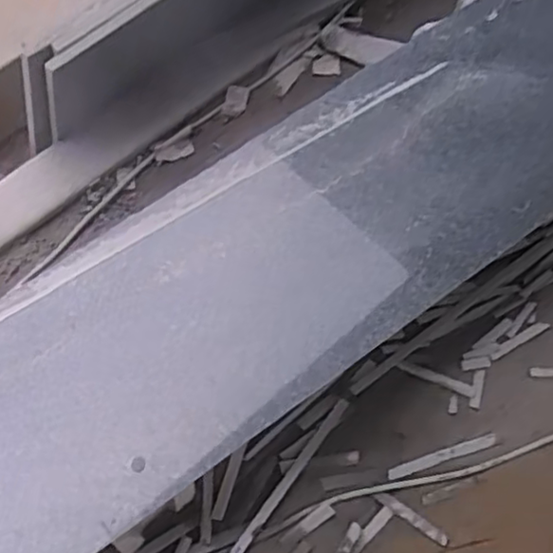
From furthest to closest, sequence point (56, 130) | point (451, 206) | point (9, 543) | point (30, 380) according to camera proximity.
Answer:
point (56, 130) > point (451, 206) > point (30, 380) > point (9, 543)

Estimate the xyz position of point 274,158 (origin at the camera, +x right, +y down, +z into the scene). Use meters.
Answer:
(-0.008, -0.185, 1.169)

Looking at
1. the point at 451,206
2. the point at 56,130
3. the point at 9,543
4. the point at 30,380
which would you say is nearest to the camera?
the point at 9,543

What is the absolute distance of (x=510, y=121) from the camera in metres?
1.25

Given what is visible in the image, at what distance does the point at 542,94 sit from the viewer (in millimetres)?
1285

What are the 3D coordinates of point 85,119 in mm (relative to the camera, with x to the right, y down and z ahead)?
(-367, -295, 1350)

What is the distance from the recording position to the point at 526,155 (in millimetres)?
1191

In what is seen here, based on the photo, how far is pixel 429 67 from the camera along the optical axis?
130.1 centimetres

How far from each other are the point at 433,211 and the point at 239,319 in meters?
0.35

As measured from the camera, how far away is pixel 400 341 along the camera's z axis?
1.23 meters

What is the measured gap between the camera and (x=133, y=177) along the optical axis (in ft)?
4.51

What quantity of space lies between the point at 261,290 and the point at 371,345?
0.576ft

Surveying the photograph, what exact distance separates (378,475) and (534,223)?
1.486 ft

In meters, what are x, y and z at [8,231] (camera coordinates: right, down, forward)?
(-0.506, -0.083, 1.287)

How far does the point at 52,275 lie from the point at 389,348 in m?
0.57

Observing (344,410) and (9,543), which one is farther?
(344,410)

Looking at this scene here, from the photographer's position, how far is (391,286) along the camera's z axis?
103.8 cm

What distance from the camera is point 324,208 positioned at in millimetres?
1122

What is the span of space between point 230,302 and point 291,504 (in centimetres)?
33.3

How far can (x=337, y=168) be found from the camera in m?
1.15

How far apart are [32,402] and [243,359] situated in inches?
11.56

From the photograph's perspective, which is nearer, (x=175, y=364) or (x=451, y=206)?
(x=175, y=364)
